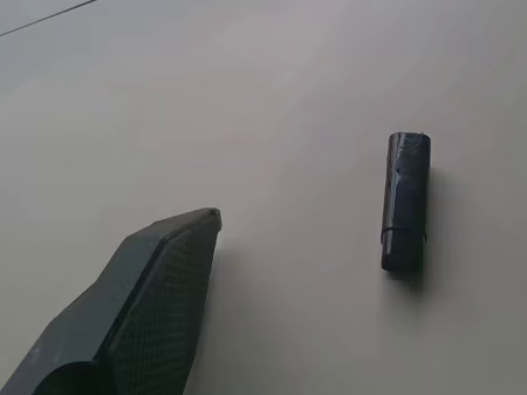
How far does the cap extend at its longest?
1.2 inches
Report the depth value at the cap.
3.8 inches
